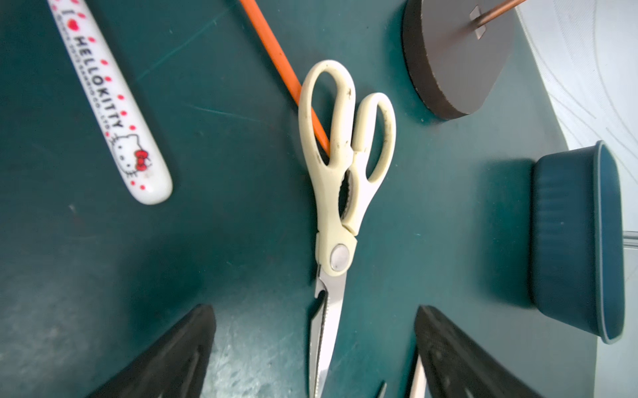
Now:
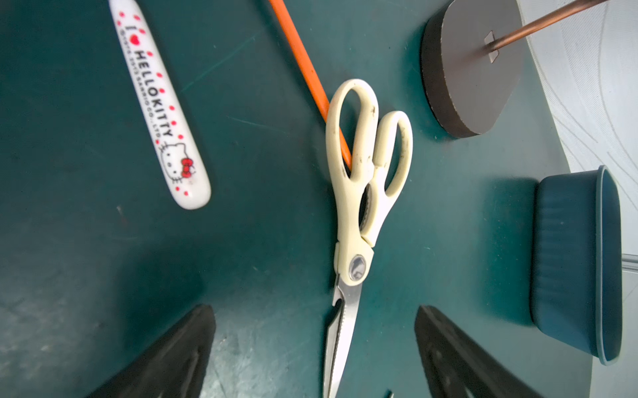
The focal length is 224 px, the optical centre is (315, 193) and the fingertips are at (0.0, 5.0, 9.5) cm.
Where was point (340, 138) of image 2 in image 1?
[314, 122]
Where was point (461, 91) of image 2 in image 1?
[446, 70]
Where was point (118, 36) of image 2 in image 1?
[56, 22]
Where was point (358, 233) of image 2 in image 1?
[339, 222]
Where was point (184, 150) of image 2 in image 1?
[138, 141]
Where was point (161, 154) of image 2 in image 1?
[112, 146]
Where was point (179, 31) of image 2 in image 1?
[128, 15]
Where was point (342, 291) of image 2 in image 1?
[325, 282]
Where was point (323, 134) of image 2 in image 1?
[296, 119]
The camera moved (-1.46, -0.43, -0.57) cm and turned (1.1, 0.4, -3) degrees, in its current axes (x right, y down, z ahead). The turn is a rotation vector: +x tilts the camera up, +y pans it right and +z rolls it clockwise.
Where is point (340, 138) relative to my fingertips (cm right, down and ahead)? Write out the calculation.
Same point in image 1: (314, 122)
Lens distortion: small
Without the rotation = (314, 122) rotated by (-1.1, -0.4, 3) degrees = (316, 127)
Shift in x = 316 − 340 = -24 px
Pixels from centre = 316 − 315 = 1 px
Depth = (focal length × move right − pixels from centre × move ahead) / shift = (224 × (-1.46) − 1 × (-0.57)) / (-24) = (-327.04 − (-0.57)) / (-24) = -326.47 / (-24) = 13.6 cm
Right of the camera ≈ 1.5 cm
Down from the camera ≈ -3.1 cm
From the fingertips = (right, down, depth) − fingertips = (1.5, -3.1, 13.6) − (0.0, 5.0, 9.5) = (1.5, -8.1, 4.1) cm
Is that point where the fingertips would close? no
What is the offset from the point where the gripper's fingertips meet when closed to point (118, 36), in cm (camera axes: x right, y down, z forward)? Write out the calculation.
Same point in image 1: (56, 22)
Lens distortion: small
Without the rotation = (56, 22) rotated by (-1.1, -0.4, 3) degrees = (65, 14)
Shift in x = 65 − 118 = -53 px
Pixels from centre = 65 − 315 = -250 px
Depth = (focal length × move right − pixels from centre × move ahead) / shift = (224 × (-1.46) − (-250) × (-0.57)) / (-53) = (-327.04 − 142.5) / (-53) = -469.54 / (-53) = 8.9 cm
Right of the camera ≈ -7.8 cm
Down from the camera ≈ -5.8 cm
From the fingertips = (right, down, depth) − fingertips = (-7.8, -5.8, 8.9) − (0.0, 5.0, 9.5) = (-7.8, -10.8, -0.6) cm
Is that point where the fingertips would close? no
